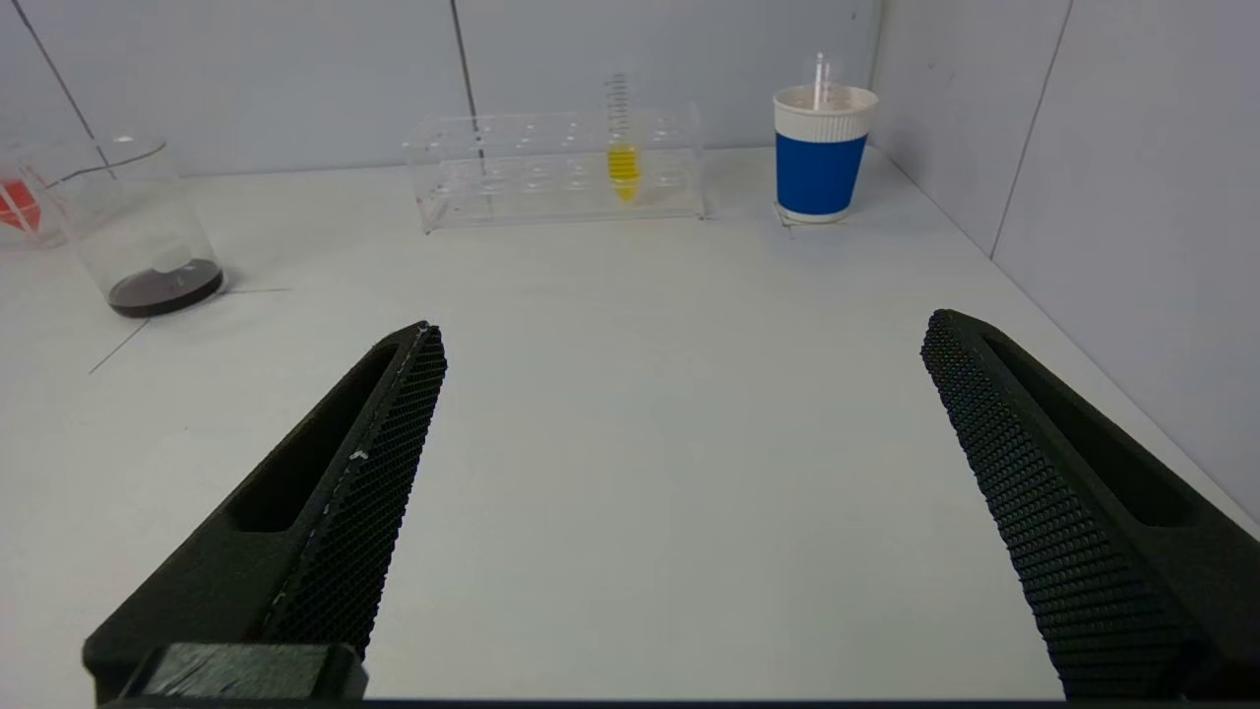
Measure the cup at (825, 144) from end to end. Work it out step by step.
Real span ≈ 10.7 cm
Edges: (825, 86), (825, 222)
Span in pixels = 222 − 86 = 136 px
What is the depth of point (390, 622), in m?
0.25
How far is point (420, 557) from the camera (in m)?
0.27
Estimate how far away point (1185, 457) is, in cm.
30.1
